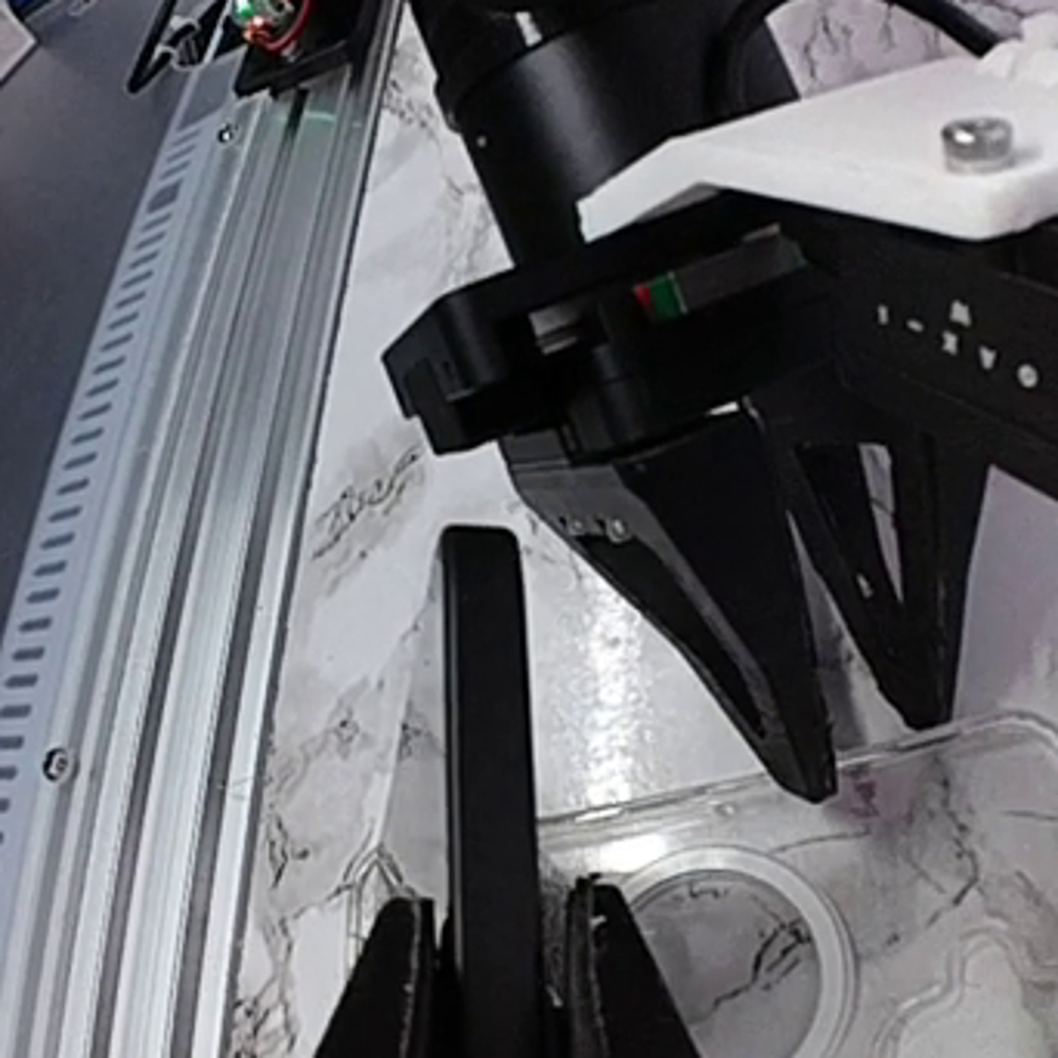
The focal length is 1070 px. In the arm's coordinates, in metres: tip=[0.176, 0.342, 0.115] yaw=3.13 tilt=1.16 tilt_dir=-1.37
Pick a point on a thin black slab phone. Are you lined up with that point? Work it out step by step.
Thin black slab phone: pixel (484, 691)
Going straight down, the gripper lands at: (757, 1011)
Offset right in the image ≈ 0.005 m, ignoring height (the point only appears left of the landing spot because of the viewpoint)
Offset up in the image ≈ 0.022 m
Image right, in the arm's axes = (cos(yaw), sin(yaw)) = (cos(3.13), sin(3.13)) = (-1.000, 0.012)
Image up, in the arm's axes = (-sin(yaw), cos(yaw)) = (-0.012, -1.000)
Move = offset right × image right + offset up × image up = 0.005 × (-1.000, 0.012) + 0.022 × (-0.012, -1.000) = (-0.005, -0.022) m
Target = tip + move = (0.176, 0.342) + (-0.005, -0.022) = (0.171, 0.320) m
Distance to move = √((-0.005)² + (-0.022)²) = 0.023 m
Lined up (within 0.02 m)? 0.023 ≥ 0.02, so no
